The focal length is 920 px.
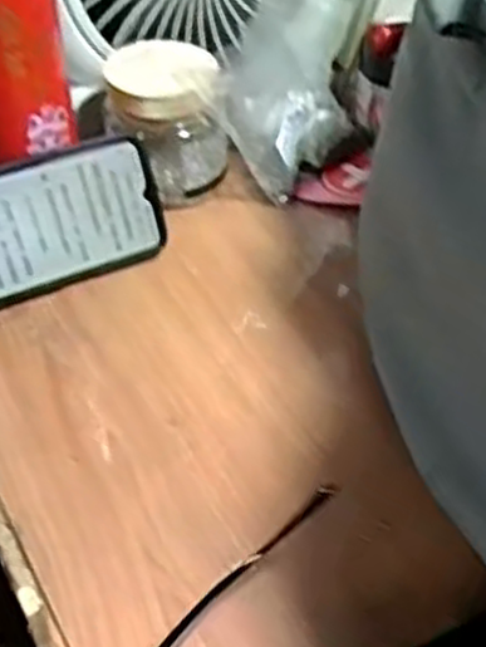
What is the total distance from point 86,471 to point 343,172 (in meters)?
0.329

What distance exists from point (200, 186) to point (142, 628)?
0.353 m

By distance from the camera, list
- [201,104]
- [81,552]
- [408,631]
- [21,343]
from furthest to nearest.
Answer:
[201,104] > [21,343] > [81,552] > [408,631]

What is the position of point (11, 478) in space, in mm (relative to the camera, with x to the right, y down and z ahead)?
(-127, 86, 510)

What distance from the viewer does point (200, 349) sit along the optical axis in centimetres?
58.3

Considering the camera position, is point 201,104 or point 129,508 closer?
point 129,508

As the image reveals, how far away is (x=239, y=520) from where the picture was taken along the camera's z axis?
48.5 centimetres

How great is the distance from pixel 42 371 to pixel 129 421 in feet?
0.242

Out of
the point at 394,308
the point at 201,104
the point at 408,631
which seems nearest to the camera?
the point at 408,631

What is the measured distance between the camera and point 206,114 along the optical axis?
0.671 m

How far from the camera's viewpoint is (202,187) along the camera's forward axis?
0.695 metres

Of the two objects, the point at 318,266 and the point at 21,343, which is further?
the point at 318,266

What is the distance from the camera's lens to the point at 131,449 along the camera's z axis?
20.51 inches

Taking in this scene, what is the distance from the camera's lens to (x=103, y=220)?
625 millimetres

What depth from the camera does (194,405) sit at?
54.6 cm

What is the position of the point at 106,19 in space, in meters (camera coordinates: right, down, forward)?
(-0.093, -0.205, 0.700)

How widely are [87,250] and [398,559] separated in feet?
0.983

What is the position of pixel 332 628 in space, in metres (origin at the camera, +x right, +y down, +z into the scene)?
(0.043, 0.148, 0.428)

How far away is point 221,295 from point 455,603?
273mm

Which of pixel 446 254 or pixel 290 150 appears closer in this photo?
pixel 446 254

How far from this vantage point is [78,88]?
2.352ft

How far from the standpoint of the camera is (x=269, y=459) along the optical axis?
1.693ft

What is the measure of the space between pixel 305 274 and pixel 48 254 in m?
0.173
